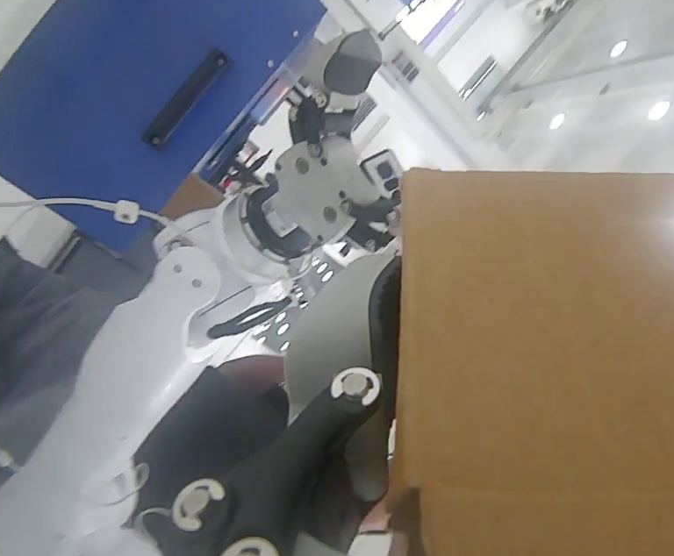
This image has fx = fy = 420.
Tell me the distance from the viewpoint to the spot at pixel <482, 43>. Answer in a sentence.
The spot at pixel <482, 43> is at a depth of 229.0 in.
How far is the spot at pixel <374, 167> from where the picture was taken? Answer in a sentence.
The depth of the spot at pixel <374, 167> is 15.4 in.
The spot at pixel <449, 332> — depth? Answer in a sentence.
In this image, the depth of the spot at pixel <449, 332> is roughly 2.9 in.
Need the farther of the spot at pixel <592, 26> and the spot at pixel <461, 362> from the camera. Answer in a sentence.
Out of the spot at pixel <592, 26> and the spot at pixel <461, 362>, the one further from the camera is the spot at pixel <592, 26>.
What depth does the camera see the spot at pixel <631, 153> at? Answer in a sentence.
The spot at pixel <631, 153> has a depth from the camera of 171.6 in.
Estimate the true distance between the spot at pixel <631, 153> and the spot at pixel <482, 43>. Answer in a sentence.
The spot at pixel <482, 43> lies at a distance from the spot at pixel <631, 153> of about 107.4 in.
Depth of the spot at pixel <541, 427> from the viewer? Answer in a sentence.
Relative to the camera, the spot at pixel <541, 427> sits at a depth of 2.4 in.
